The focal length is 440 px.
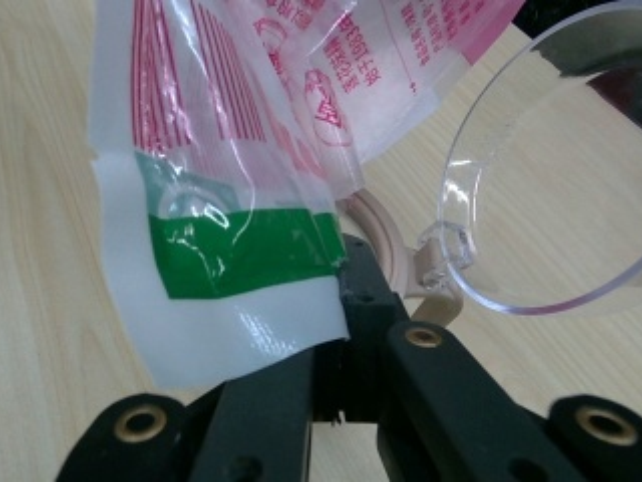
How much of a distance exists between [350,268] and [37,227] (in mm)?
204

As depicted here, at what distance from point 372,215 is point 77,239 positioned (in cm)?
16.2

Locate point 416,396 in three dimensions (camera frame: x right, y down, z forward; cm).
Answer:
(1.3, 2.2, 6.2)

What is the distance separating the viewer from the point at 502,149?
0.494 feet

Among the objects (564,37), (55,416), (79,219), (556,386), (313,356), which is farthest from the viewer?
(556,386)

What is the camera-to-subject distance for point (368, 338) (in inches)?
3.22

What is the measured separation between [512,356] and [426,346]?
21.5 cm

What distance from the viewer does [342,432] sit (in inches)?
8.19

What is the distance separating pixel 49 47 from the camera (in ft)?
1.00

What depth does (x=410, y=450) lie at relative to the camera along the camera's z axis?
6.9cm

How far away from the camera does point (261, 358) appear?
6.9 centimetres

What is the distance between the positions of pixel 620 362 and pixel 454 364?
0.27 metres

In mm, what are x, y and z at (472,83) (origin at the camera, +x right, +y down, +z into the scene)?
(145, -152, 431)

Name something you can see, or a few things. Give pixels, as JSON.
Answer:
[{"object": "pink printed plastic bag", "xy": [265, 131]}]

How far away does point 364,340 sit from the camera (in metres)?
0.08

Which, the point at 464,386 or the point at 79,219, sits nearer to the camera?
the point at 464,386

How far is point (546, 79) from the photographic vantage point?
136 millimetres

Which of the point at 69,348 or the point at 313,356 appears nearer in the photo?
the point at 313,356
